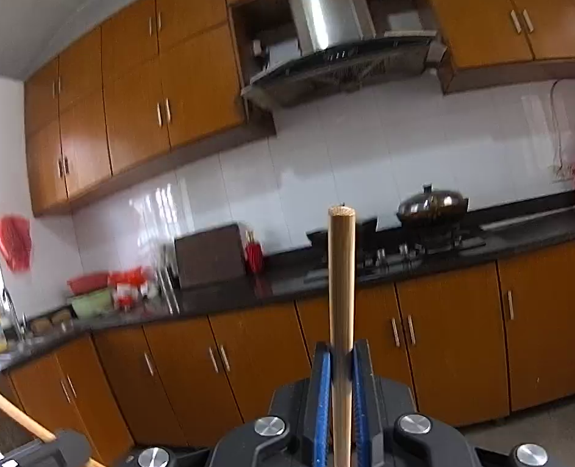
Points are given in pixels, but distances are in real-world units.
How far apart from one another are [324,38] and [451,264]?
1.13 m

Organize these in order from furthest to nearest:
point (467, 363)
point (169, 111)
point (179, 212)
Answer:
point (179, 212)
point (169, 111)
point (467, 363)

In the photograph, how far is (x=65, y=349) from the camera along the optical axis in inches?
62.03

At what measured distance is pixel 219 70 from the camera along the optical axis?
64.75 inches

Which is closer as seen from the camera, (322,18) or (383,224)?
(322,18)

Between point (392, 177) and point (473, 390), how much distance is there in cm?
109.4

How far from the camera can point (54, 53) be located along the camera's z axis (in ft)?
6.62

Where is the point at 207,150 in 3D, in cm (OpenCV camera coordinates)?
(-43.2, -43.9, 195.2)

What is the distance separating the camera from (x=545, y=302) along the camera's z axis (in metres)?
1.15

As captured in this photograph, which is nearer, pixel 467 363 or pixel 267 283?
pixel 467 363

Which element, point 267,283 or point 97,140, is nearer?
point 267,283

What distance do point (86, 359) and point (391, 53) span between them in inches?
80.47

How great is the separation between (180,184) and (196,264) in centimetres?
49.2

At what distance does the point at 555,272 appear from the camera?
1129mm

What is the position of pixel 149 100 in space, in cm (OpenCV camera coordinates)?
(-72.3, -68.2, 176.7)

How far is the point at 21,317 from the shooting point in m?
1.79

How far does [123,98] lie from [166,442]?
1833 millimetres

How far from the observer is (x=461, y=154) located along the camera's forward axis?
1.73 m

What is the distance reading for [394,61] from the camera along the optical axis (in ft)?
5.02

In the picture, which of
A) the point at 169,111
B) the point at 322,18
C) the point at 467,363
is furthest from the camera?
the point at 169,111

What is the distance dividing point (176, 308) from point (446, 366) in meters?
1.20

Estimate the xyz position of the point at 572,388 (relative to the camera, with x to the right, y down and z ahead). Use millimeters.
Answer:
(1165, 637, 1132)

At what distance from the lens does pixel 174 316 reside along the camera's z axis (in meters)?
1.59
